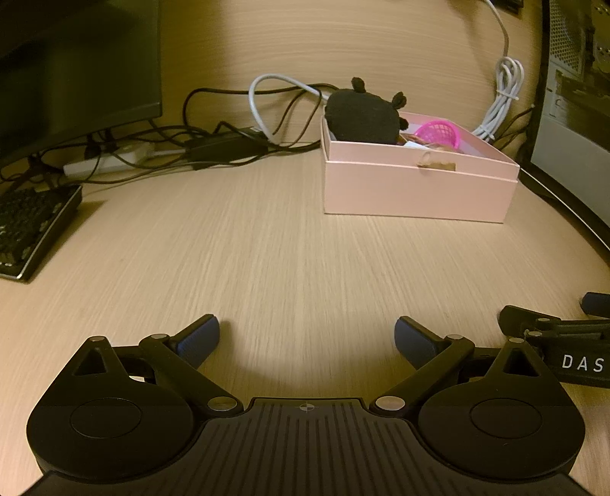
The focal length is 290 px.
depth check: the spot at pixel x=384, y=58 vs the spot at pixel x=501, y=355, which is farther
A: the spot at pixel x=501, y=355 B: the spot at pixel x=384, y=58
B
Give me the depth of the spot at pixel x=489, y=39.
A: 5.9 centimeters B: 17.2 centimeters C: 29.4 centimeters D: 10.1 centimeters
C
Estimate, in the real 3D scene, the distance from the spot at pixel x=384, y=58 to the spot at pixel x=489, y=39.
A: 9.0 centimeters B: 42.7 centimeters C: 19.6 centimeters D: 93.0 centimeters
C
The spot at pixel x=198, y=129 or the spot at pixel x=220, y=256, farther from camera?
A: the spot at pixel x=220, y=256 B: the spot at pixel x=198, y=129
B
